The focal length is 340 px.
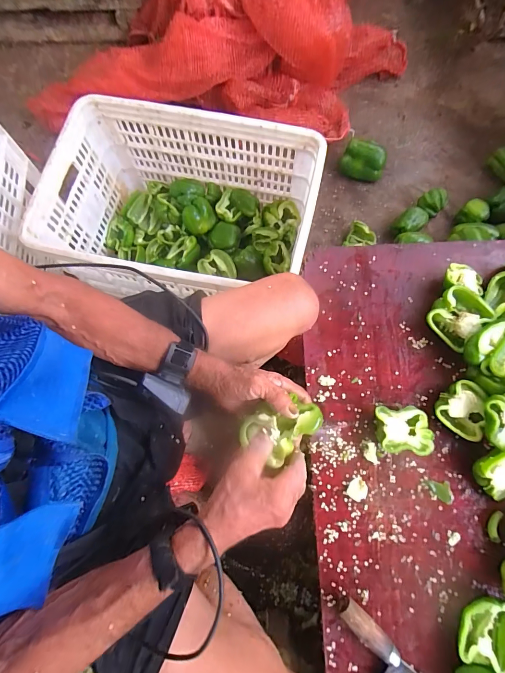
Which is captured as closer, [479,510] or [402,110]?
[479,510]

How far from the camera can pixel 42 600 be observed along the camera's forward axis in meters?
0.34

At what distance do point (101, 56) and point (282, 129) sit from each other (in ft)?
2.47

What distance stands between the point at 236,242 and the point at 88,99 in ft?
1.42

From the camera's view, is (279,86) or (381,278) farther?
(279,86)

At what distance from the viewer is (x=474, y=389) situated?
19.26 inches

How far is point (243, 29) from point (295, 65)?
0.659 ft

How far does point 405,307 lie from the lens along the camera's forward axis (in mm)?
563

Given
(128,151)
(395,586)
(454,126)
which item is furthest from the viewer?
(454,126)

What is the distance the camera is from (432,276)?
57.9 cm

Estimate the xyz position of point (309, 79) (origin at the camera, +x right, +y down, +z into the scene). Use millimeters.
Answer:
(208, -940, 1228)

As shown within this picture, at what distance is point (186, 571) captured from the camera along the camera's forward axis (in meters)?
0.34

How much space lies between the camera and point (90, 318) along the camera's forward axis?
0.41 meters

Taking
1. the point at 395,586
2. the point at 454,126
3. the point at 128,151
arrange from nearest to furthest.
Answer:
the point at 395,586, the point at 128,151, the point at 454,126

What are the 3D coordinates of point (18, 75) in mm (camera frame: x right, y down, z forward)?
(-851, -947, 1217)

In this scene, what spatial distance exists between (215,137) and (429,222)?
2.212ft

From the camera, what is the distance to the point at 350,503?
1.661 ft

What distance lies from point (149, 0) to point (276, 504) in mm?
1649

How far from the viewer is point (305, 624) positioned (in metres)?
0.70

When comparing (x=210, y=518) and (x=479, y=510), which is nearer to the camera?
(x=210, y=518)

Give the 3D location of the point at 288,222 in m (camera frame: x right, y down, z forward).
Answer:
(0.097, -0.303, 0.895)

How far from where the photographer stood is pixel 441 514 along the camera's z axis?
0.50 m

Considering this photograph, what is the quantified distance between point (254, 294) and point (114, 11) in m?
1.44
